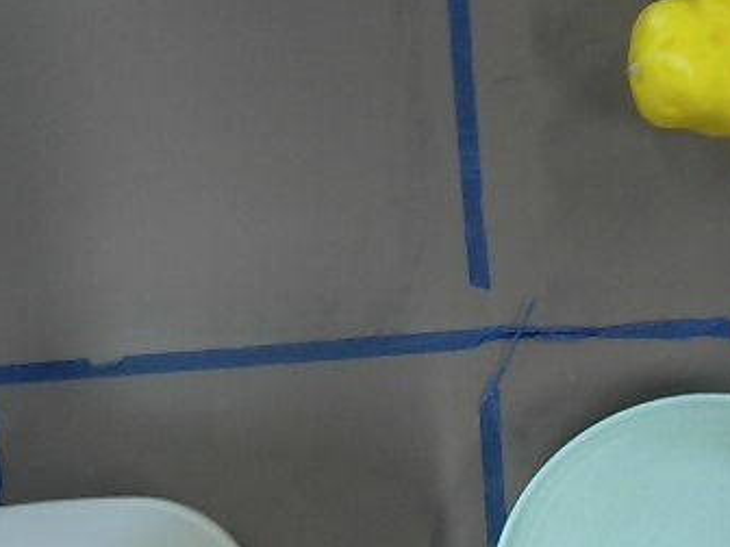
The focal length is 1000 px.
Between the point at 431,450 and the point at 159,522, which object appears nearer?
the point at 159,522

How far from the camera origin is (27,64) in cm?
48.1

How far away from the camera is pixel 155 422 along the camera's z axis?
48.4cm

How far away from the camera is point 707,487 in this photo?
463 millimetres

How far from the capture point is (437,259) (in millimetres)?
476

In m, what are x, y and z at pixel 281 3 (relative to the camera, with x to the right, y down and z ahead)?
(-0.038, -0.124, 0.475)

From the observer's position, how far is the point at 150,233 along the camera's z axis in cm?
48.1

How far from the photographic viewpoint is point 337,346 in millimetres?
479

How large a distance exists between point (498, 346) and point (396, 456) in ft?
0.238

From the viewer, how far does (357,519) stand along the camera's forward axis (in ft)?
1.581

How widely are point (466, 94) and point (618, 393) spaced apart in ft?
0.520

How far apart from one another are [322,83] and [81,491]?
229mm

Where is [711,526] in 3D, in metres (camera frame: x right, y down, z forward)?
(0.164, 0.120, 0.465)

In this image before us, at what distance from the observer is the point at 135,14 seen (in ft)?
1.568

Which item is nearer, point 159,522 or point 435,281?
point 159,522

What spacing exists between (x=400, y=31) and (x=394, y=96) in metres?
0.030

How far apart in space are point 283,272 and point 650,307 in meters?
0.174

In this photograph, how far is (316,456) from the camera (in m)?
0.482

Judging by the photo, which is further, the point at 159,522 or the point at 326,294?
the point at 326,294

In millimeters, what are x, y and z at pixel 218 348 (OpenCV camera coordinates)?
(-70, 36, 482)

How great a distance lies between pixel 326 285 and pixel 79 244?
119 millimetres
